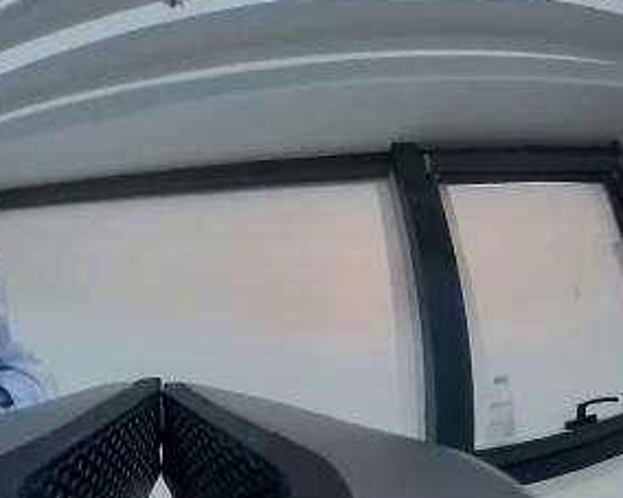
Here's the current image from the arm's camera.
Prompt: Work out whether the point at (463, 310) or the point at (365, 178) is the more distant one.
Response: The point at (365, 178).

Prompt: Estimate how far the point at (58, 134) lies from the point at (82, 277) in the physical scene. Roughly is fine. Don't use digits.
Response: Forty-eight centimetres.

Prompt: how far away is the point at (167, 238) from the point at (459, 71)
Roughly is fine. Don't use digits.
Response: Ninety-six centimetres.

Prompt: How far does the point at (301, 268) sit from the point at (365, 178)? Roughly is fine. Don't use digits.
Response: Thirty-six centimetres.

